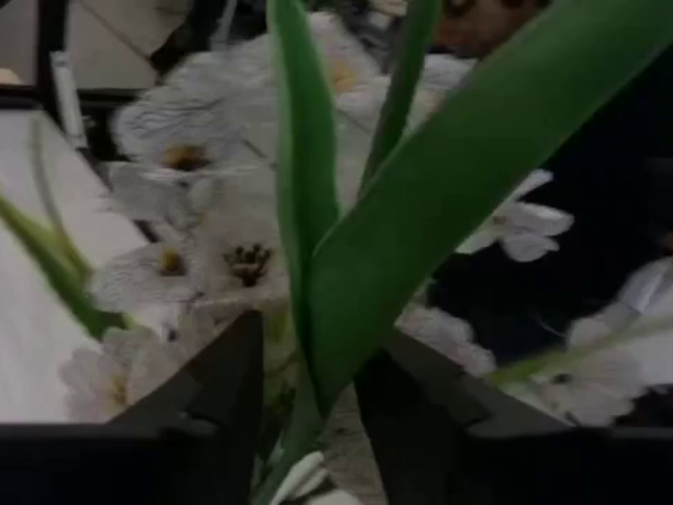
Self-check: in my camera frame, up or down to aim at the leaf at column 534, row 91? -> up
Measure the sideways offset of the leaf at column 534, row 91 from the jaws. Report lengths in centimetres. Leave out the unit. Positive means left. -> -3.1
